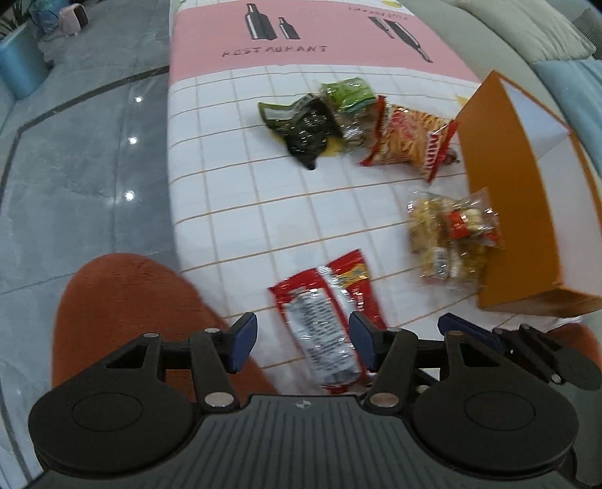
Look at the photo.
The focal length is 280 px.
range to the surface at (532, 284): 184 millimeters
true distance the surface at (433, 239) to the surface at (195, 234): 220 millimeters
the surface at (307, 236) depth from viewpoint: 258 millimeters
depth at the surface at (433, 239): 245 millimeters
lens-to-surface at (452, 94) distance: 379 millimeters
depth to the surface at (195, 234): 244 millimeters
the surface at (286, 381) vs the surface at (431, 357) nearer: The surface at (431, 357)
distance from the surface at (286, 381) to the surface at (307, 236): 130 millimeters
